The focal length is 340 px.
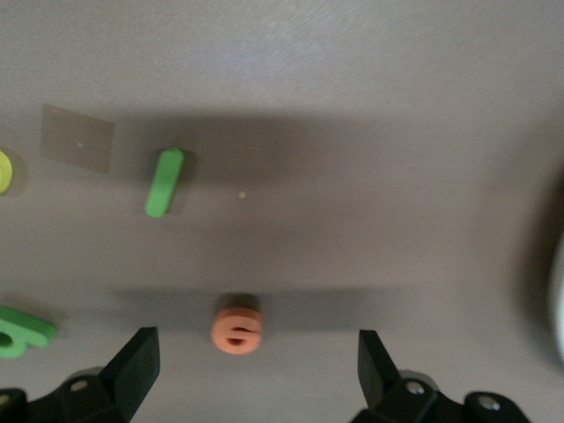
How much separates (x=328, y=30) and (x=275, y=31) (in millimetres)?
22

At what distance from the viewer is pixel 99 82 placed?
0.466 ft

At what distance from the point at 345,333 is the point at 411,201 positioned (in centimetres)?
8.2

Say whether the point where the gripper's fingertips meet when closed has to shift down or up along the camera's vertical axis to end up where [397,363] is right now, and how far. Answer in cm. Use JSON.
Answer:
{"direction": "down", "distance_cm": 2.9}

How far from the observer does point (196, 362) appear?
0.194m

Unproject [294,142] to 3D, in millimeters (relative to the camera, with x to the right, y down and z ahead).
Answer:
(5, -32, 154)

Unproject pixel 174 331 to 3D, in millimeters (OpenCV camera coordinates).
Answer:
(-60, 65, 186)

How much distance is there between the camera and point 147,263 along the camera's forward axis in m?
0.171

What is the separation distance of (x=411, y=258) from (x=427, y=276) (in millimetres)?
15

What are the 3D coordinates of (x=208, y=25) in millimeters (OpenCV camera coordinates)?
(-31, -75, 137)

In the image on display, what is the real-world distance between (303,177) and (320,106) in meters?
0.033

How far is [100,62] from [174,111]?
0.034 m

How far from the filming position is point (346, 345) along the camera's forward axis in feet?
0.632

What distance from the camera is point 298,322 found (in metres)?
0.186

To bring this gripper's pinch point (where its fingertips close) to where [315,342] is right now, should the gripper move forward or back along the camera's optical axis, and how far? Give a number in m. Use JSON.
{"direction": "forward", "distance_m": 0.027}

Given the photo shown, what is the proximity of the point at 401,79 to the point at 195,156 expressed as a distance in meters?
0.096

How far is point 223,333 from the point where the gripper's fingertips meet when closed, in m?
0.026

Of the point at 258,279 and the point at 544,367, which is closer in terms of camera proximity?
the point at 258,279

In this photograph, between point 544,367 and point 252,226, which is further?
point 544,367

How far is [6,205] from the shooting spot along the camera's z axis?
0.519 feet

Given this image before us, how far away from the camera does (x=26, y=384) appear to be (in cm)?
19.4

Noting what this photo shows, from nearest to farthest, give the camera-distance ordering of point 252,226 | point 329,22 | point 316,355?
point 329,22
point 252,226
point 316,355

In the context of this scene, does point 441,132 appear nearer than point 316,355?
Yes

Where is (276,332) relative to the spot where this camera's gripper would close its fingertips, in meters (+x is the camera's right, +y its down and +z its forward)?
(0.006, 0.007, 0.025)

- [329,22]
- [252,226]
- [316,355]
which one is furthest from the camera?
[316,355]

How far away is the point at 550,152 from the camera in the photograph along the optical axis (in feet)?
0.520

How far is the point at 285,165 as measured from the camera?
0.157m
